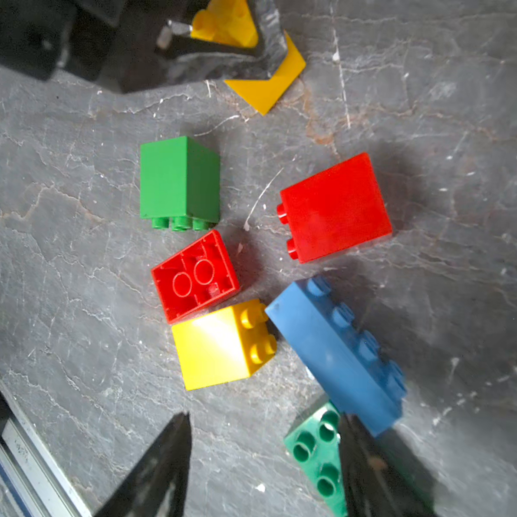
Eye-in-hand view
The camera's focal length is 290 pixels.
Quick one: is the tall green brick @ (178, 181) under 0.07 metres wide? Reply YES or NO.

YES.

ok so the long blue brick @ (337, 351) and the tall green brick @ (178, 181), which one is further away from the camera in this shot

The tall green brick.

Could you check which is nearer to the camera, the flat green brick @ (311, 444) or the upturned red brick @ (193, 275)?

The flat green brick.

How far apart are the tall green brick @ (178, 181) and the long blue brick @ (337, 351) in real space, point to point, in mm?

108 millimetres.

